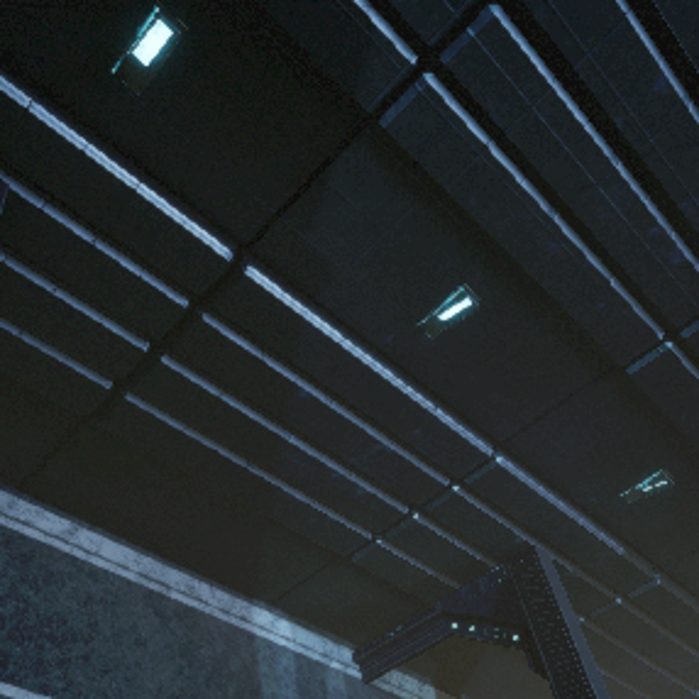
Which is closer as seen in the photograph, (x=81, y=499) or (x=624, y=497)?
(x=81, y=499)

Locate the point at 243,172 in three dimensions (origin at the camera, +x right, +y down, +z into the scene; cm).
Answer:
(-140, -214, 1033)

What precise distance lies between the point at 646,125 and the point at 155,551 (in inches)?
413

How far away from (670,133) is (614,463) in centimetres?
626

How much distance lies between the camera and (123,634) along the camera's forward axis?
1245cm

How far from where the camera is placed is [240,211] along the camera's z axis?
10.6 metres

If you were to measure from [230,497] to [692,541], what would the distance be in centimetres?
981

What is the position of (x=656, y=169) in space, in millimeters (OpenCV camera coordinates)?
(3798, -2132, 11176)

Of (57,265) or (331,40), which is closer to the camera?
(331,40)

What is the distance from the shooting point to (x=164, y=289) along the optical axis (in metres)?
10.9

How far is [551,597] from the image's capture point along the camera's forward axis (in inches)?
582

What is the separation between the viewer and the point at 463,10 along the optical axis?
955 centimetres

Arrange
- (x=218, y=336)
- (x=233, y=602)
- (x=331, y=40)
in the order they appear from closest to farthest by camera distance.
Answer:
(x=331, y=40), (x=218, y=336), (x=233, y=602)

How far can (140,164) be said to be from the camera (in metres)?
10.2

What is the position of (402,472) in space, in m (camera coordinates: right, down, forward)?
(0.87, 2.25, 13.85)

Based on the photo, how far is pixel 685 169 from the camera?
11.3m

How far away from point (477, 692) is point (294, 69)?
16236 mm

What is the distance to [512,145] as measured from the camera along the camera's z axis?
10619 millimetres

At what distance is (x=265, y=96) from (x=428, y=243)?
3025 mm

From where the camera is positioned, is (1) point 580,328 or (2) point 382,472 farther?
(2) point 382,472

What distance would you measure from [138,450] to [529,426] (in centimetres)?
674

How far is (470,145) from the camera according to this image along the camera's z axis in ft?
34.4

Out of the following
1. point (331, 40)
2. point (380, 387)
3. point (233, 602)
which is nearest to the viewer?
point (331, 40)
